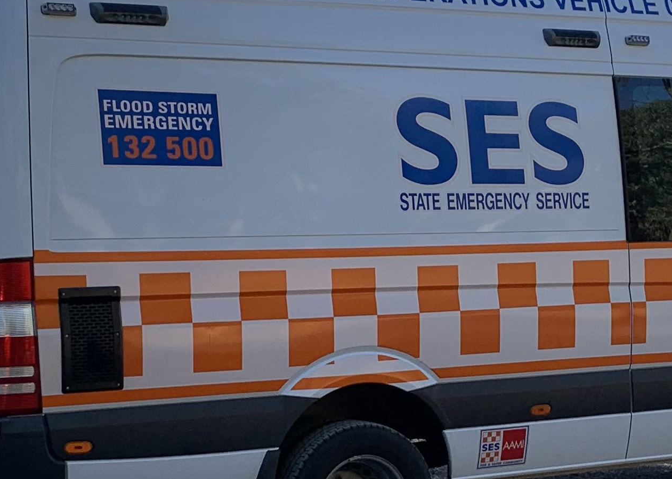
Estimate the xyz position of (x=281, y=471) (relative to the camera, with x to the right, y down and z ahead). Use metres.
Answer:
(-0.21, 0.93, 5.80)

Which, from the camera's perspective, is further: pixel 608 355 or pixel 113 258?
pixel 608 355

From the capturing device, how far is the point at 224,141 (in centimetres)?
562

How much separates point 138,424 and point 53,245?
0.76 m

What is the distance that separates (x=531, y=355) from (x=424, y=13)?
1.58 meters

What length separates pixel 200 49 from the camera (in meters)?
5.63

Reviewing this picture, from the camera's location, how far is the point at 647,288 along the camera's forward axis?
21.3 ft

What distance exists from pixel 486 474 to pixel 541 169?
1359 mm

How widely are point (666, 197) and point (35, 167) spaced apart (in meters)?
2.96

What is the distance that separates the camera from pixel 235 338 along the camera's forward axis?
18.3 ft

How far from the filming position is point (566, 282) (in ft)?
20.6

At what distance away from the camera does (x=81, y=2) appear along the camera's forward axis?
5.46 meters

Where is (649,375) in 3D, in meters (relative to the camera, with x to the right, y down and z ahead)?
(1.45, 0.63, 6.50)

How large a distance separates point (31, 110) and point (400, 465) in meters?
2.10

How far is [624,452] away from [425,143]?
5.77 feet

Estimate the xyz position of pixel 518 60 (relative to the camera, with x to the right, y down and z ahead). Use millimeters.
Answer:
(822, -807, 6276)

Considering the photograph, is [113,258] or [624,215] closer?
[113,258]

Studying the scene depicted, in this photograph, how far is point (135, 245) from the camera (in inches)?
213

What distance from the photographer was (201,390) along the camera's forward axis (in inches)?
219

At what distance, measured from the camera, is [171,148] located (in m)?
5.54
